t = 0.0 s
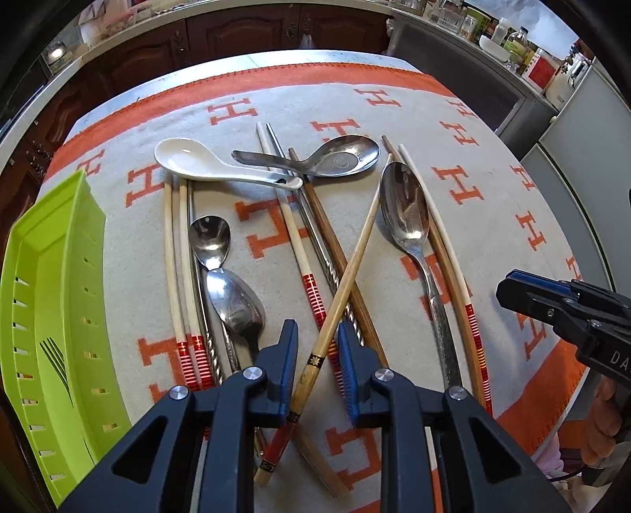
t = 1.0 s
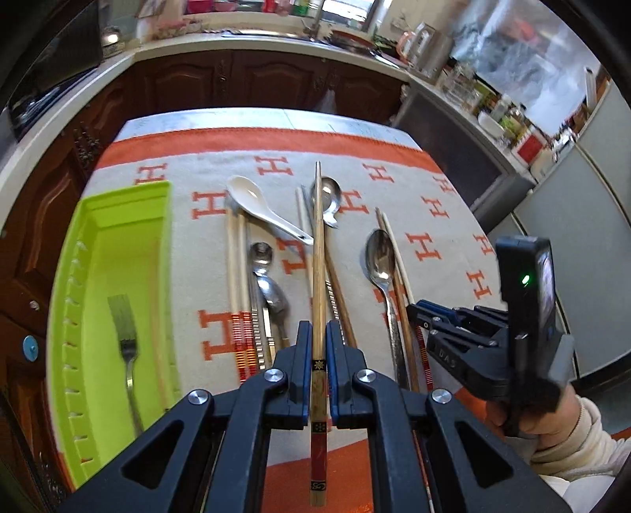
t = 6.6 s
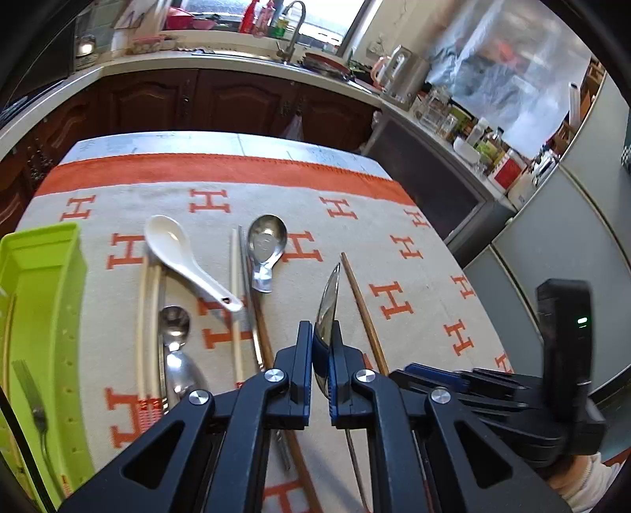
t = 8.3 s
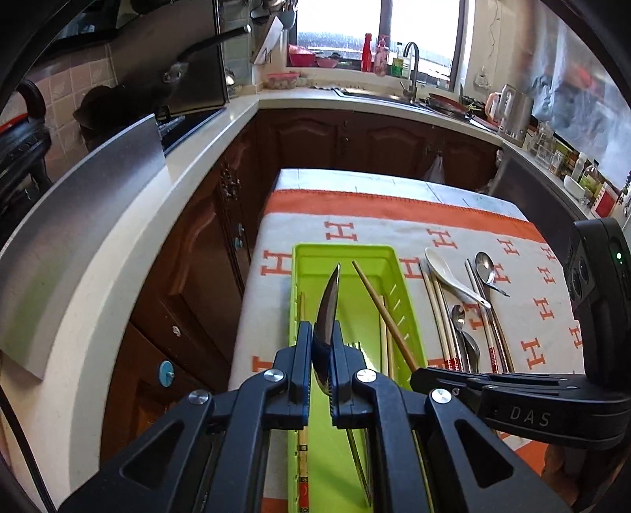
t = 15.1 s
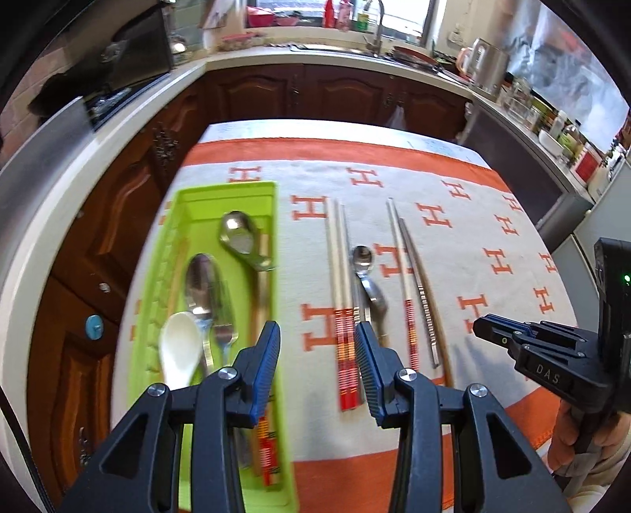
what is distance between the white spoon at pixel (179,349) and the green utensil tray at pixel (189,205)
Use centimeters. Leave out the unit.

16.5

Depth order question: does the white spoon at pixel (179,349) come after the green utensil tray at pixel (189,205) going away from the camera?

No.

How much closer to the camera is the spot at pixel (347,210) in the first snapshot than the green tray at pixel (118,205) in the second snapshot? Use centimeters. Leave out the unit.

2.7

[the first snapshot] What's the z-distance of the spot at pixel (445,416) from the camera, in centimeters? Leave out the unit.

6.0

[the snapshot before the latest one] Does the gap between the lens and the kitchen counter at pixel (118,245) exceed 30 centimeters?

No.

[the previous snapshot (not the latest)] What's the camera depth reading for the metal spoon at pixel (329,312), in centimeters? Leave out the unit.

11.8

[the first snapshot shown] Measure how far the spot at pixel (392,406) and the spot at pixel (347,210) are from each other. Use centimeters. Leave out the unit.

13.0

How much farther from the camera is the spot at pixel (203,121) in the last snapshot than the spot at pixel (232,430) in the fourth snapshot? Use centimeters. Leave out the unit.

64.7

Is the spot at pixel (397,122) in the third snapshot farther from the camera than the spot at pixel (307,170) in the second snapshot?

Yes.

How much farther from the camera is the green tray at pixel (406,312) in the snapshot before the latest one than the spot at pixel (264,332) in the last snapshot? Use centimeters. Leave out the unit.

11.4

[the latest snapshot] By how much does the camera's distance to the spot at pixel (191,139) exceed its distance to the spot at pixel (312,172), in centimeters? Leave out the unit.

27.7

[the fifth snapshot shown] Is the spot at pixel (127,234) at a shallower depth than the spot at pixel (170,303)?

No.

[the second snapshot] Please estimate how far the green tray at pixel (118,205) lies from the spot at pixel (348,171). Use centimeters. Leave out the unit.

32.0

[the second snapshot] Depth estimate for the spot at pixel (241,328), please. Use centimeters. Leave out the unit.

19.8

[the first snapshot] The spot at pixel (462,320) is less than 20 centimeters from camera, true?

Yes.

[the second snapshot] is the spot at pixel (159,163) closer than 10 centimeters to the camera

No.

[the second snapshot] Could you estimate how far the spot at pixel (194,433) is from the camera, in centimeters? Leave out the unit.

5.0

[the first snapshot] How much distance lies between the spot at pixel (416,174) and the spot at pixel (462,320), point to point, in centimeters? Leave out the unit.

12.6

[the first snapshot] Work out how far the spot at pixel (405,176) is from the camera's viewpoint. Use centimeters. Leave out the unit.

15.2

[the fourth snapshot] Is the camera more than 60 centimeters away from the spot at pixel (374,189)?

No.

